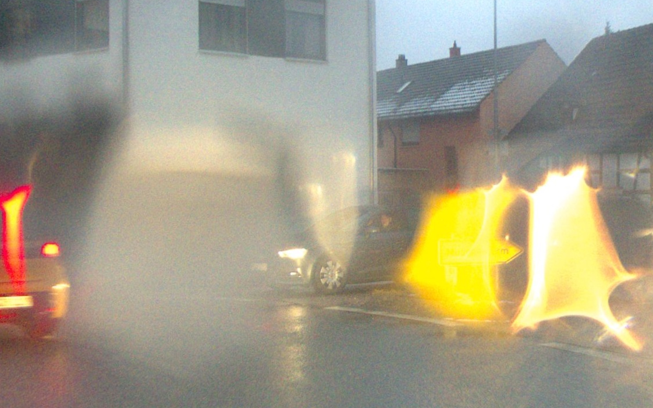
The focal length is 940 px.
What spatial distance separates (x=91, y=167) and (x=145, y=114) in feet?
5.46

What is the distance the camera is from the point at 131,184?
70.9 feet

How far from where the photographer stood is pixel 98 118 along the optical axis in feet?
74.1

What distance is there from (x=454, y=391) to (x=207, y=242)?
15898 millimetres

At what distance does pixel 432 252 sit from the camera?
15.2 m

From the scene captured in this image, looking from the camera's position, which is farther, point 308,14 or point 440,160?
point 440,160

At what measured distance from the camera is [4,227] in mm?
9446

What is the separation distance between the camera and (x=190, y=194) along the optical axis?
22.5 meters

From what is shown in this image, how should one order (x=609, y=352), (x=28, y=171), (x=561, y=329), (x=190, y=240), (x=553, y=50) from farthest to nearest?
(x=553, y=50)
(x=190, y=240)
(x=28, y=171)
(x=561, y=329)
(x=609, y=352)

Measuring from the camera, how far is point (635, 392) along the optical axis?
24.3 feet

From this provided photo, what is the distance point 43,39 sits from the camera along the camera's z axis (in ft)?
79.0

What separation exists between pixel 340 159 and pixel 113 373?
17288mm

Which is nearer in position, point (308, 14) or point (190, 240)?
point (190, 240)

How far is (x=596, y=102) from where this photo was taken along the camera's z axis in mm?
41474

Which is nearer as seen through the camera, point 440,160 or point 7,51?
point 7,51

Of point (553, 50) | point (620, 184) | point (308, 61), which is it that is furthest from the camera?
point (553, 50)

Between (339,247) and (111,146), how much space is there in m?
9.02

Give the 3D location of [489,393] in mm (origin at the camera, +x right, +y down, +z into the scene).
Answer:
(1265, 1404, 7291)

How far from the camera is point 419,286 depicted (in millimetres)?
12986

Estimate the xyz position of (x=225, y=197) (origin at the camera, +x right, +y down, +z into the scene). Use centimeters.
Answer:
(-232, -14, 2189)

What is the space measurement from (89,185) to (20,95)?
4.85 meters

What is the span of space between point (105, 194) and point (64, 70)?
383cm

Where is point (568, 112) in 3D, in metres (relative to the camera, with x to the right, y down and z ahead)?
(11.10, -3.99, 42.33)
